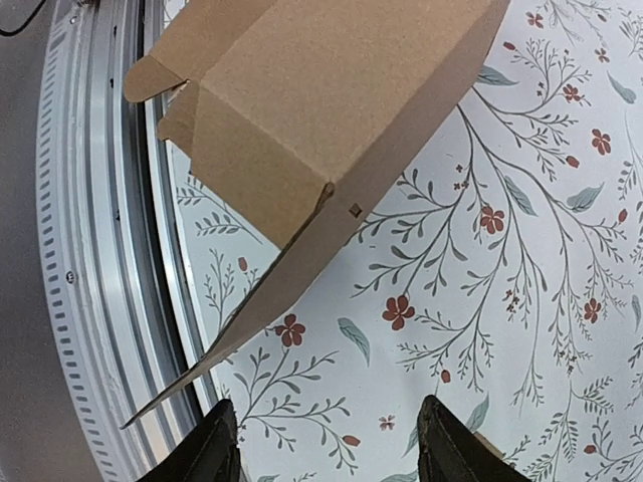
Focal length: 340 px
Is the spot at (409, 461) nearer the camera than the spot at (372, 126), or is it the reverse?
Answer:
The spot at (372, 126).
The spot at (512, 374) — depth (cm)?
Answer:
16.9 cm.
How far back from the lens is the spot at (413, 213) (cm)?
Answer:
18.4 cm.
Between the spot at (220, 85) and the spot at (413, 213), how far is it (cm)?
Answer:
12.4 cm.
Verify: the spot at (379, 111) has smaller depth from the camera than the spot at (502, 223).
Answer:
Yes.
